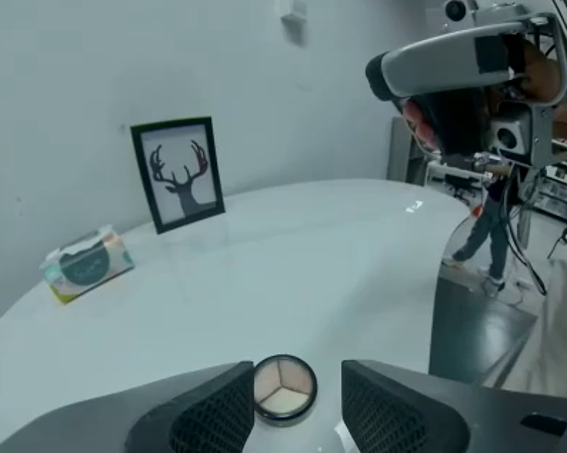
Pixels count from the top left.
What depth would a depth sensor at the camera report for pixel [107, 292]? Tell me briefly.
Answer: Pixel [107, 292] sits about 241 millimeters away.
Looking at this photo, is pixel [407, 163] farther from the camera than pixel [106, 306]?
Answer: Yes.
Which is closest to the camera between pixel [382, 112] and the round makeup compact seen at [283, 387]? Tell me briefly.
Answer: That would be the round makeup compact seen at [283, 387].
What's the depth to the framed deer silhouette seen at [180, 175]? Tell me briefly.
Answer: The framed deer silhouette seen at [180, 175] sits about 401 millimeters away.
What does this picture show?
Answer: A robot gripper's two dark fingers reach toward a small round compact on a white table, with a tissue box, a framed picture and another robotic device also in view.
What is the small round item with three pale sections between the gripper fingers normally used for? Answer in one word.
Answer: Makeup
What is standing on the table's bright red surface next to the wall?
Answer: The table is white, not red; a picture frame and a box are near the wall.
